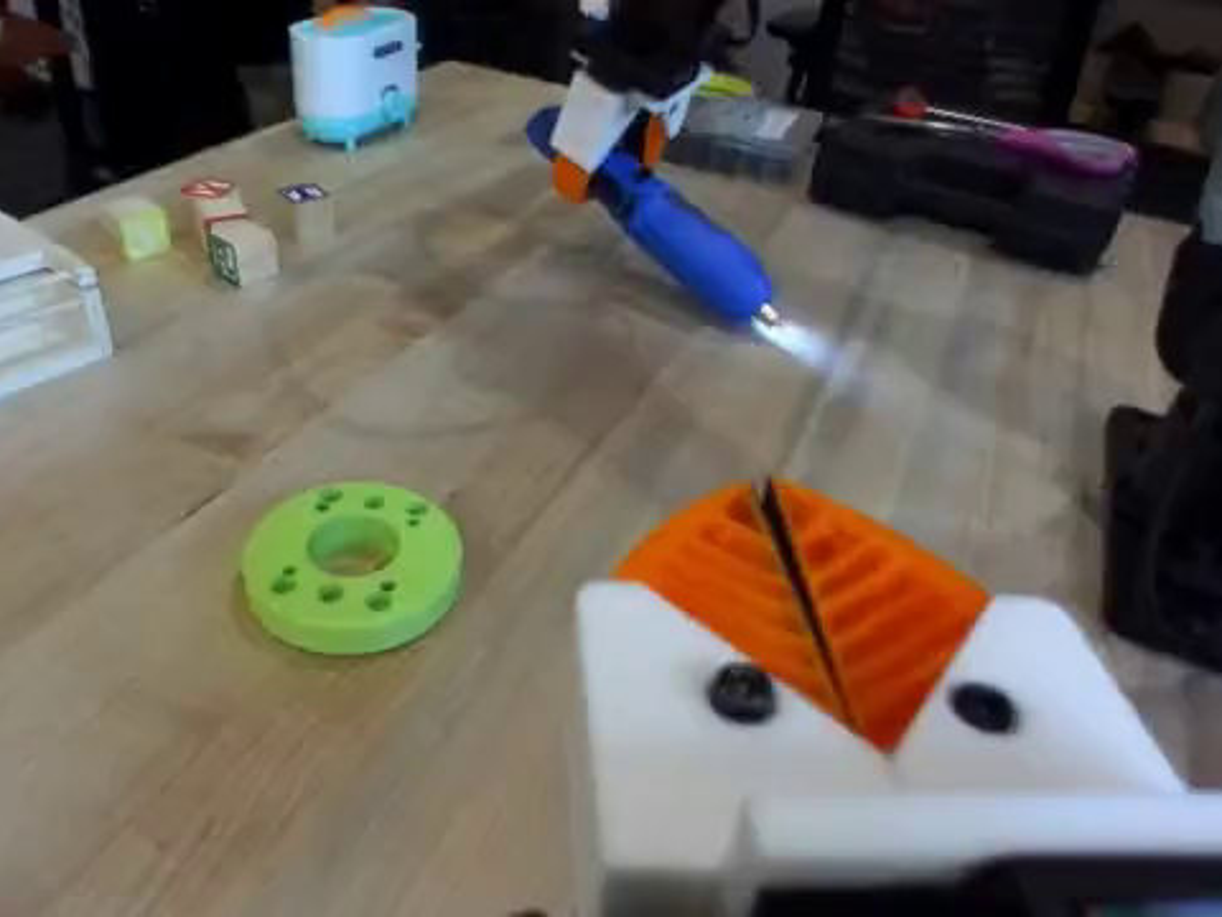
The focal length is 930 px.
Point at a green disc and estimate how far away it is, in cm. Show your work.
Location: (352, 556)
Endpoints: (243, 568), (459, 568)
Apparent size = 459 - 243 = 216 px
Actual size: about 8.5 cm
Distance from the camera = focal length * actual size / apparent size = 930 * 8.5 / 216 = 36.6 cm
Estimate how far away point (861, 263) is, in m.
0.695
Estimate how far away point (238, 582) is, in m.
0.387
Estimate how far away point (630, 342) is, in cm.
57.2
